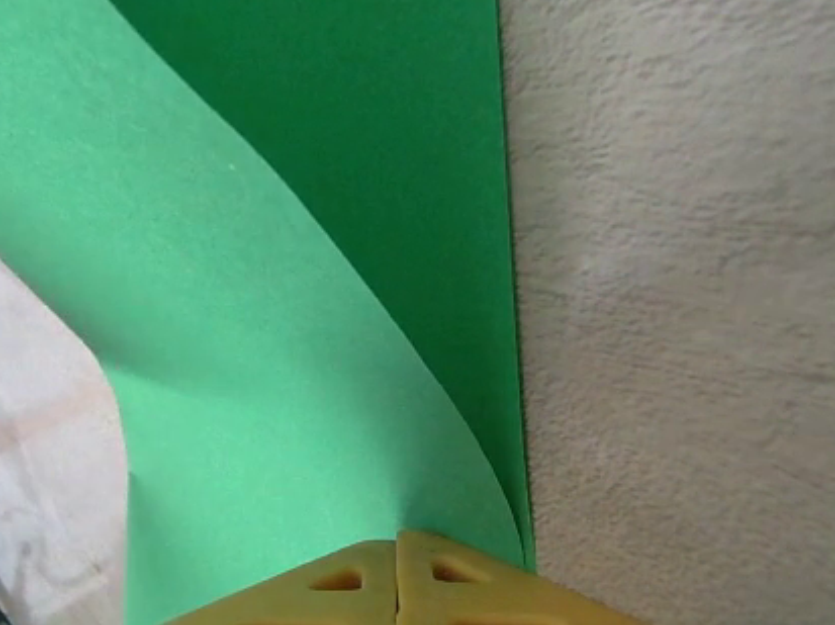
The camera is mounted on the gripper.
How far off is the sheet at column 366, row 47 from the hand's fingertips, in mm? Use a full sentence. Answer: The gap from the gripper tips to the sheet at column 366, row 47 is around 61 mm.
